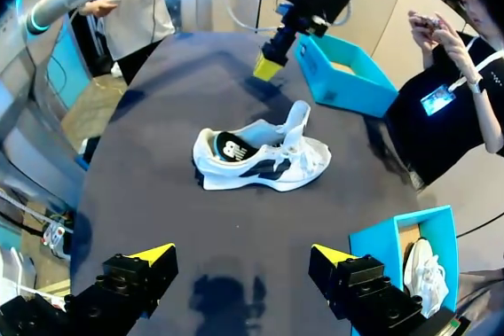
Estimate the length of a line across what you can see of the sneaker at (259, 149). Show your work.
Actual size ≈ 13.6 cm
Opposite edges: (251, 123), (271, 188)
Size in pixels = √((271 - 251)² + (188 - 123)²) = 68 px
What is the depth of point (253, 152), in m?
0.37
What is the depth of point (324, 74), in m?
0.45
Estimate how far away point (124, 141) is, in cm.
41.2
